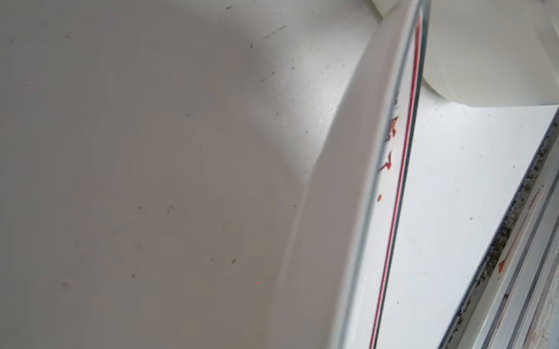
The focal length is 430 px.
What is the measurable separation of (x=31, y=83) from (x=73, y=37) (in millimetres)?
22

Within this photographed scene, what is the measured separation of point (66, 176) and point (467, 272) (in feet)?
0.935

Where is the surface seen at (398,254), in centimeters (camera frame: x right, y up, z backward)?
(7.2, -4.6, -26.7)

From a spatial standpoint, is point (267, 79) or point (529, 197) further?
point (529, 197)

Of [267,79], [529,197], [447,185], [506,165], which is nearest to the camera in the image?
[267,79]

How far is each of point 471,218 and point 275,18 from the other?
21.5 centimetres

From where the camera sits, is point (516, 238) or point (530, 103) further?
point (516, 238)

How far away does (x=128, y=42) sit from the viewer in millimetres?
160

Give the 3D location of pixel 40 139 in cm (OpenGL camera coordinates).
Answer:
(-7.8, 1.1, -13.7)

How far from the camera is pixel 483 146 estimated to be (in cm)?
35.6

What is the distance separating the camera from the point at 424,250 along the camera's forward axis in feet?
0.941

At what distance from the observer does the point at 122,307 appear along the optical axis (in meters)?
0.150

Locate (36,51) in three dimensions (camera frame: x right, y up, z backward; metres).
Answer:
(-0.080, 0.038, -0.139)

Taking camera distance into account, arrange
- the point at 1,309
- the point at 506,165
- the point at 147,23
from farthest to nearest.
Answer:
the point at 506,165, the point at 147,23, the point at 1,309

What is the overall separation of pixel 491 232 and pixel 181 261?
0.916ft

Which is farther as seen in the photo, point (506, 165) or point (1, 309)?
point (506, 165)

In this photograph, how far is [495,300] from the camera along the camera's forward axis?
0.343 m

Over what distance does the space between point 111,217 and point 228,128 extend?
61 mm

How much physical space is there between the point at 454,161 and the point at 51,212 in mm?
273

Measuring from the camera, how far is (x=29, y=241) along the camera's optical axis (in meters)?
0.133

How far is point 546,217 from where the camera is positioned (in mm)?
433

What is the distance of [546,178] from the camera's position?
44.4cm

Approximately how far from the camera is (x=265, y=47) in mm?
205
